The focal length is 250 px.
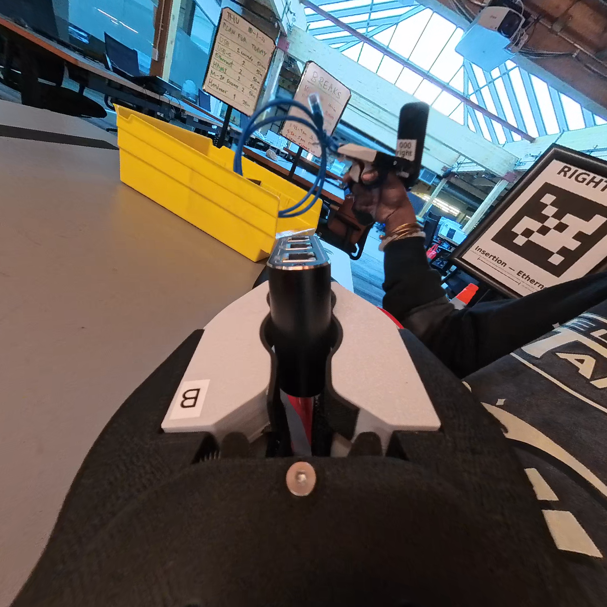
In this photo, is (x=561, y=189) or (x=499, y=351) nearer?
(x=499, y=351)

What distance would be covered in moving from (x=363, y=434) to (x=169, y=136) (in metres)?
0.428

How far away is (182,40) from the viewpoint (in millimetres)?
4407

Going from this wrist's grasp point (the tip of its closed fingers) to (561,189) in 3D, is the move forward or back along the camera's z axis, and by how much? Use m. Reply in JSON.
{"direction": "forward", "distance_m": 0.391}

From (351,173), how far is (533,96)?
6.375 m

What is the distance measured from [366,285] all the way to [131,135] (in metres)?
2.794

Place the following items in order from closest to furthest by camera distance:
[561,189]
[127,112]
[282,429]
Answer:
[282,429]
[127,112]
[561,189]

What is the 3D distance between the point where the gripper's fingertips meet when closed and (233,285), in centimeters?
17.7

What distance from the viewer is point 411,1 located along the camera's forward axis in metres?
3.075

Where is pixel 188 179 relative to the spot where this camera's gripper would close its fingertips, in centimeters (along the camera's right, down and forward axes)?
(-16.4, -16.8, 22.1)

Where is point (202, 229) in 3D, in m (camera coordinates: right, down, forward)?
(-0.154, -0.114, 0.390)

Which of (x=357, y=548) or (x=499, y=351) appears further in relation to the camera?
(x=499, y=351)

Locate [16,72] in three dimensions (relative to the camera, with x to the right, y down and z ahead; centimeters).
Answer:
(-203.8, -163.8, 180.9)

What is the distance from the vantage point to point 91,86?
5.693 ft

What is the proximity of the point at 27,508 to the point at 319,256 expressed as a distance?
0.148 metres

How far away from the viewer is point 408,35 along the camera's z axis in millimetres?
4470

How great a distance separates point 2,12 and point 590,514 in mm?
3429

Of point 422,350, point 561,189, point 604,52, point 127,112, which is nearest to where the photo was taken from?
point 422,350

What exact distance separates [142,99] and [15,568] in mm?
3011

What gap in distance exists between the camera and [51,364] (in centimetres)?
14.4

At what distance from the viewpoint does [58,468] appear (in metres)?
0.111

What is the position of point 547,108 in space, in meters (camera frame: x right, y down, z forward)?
(4.154, -3.329, 4.343)

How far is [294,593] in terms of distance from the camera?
0.037 metres

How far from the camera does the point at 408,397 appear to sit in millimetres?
69

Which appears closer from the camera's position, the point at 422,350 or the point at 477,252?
the point at 422,350

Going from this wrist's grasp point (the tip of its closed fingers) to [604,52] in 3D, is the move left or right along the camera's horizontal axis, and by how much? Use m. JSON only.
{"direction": "right", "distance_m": 3.199}

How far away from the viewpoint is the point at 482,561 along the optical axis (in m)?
0.040
